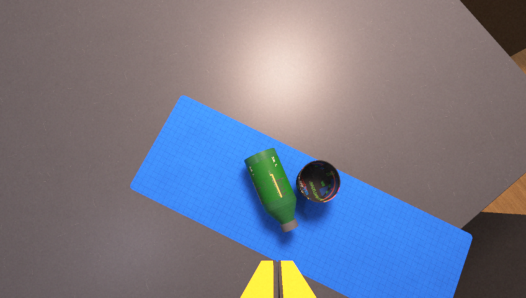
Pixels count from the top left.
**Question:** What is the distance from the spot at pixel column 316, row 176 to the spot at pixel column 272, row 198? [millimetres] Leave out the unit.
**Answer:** 110

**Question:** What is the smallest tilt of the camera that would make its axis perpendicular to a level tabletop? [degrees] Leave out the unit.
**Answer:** 10

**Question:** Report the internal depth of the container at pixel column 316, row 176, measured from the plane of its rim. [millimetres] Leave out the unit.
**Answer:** 52

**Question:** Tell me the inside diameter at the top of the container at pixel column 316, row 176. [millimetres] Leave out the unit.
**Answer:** 69

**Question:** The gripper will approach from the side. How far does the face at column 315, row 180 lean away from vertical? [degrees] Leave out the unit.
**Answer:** 90

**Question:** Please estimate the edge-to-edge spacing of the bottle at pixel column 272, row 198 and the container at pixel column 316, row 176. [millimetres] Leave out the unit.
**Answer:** 11

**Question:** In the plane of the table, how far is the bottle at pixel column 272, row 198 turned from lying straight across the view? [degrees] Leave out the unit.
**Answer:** 67

